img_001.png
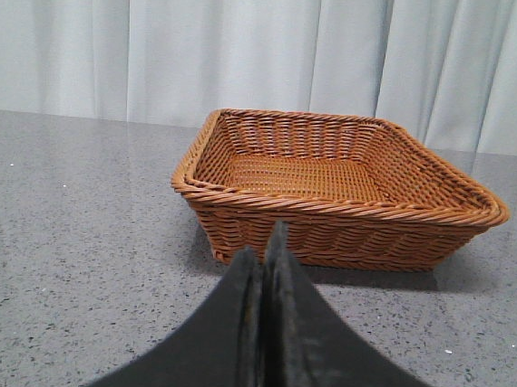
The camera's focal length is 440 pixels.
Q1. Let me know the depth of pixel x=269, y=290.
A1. 4.1 inches

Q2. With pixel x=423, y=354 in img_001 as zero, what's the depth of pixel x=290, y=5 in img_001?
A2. 17.5 inches

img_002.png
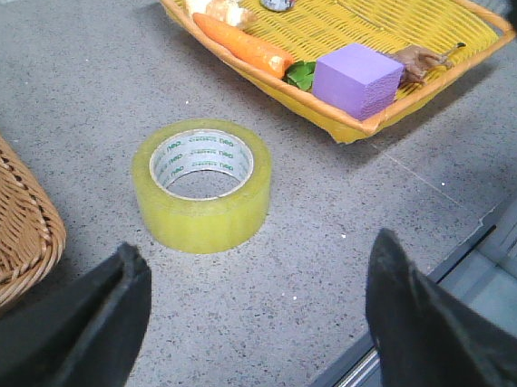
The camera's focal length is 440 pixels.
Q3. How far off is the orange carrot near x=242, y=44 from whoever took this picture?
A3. 18.9 inches

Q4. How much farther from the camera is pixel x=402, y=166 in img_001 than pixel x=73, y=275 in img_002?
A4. 5.7 inches

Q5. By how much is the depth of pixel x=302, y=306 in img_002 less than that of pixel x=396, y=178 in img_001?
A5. 6.0 inches

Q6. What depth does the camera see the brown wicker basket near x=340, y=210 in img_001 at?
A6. 11.4 inches

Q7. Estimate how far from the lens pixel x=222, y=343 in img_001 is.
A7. 2.9 inches

